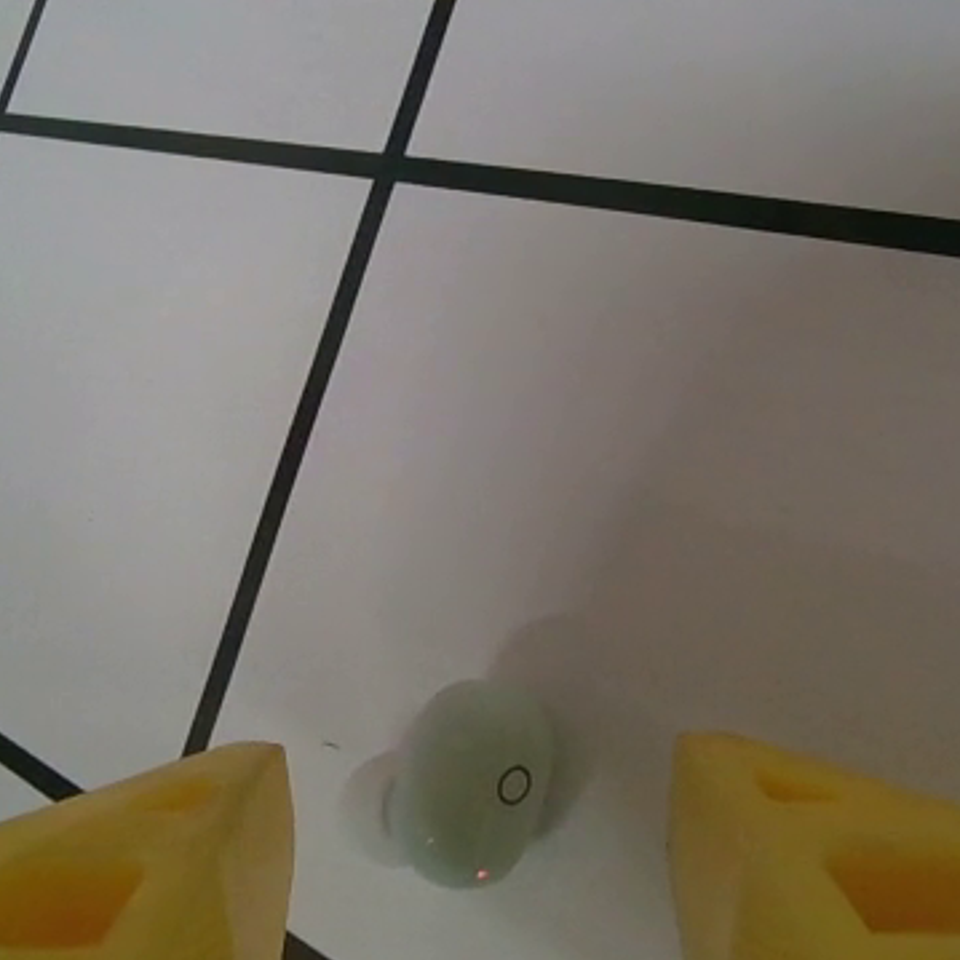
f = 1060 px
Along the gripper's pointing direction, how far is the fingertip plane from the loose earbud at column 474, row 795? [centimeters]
1.2 centimeters from the fingertips.

